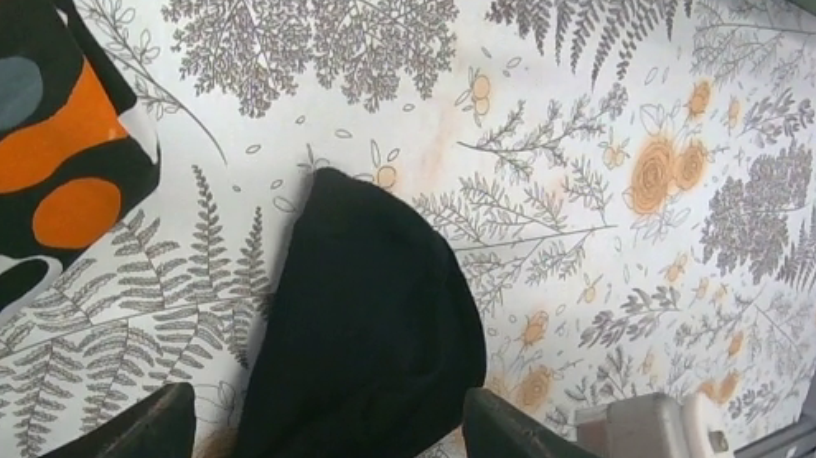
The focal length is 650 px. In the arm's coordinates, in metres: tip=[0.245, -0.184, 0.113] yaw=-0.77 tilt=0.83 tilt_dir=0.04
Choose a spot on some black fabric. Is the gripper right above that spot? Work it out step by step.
Black fabric: at (370, 363)
Going straight down, the gripper lands at: (163, 308)
Gap right in the image ≈ 0.078 m
Gap up in the image ≈ -0.033 m
Image right, in the arm's axes = (cos(yaw), sin(yaw)) = (cos(-0.77), sin(-0.77)) = (0.718, -0.696)
Image up, in the arm's axes = (-sin(yaw), cos(yaw)) = (0.696, 0.718)
Move = gap right × image right + gap up × image up = 0.078 × (0.718, -0.696) + (-0.033) × (0.696, 0.718) = (0.033, -0.078) m
New position = tip + move = (0.245, -0.184) + (0.033, -0.078) = (0.278, -0.262) m
Length of the move = √(0.033² + (-0.078)²) = 0.085 m
Lined up (within 0.02 m)? 0.085 ≥ 0.02, so no
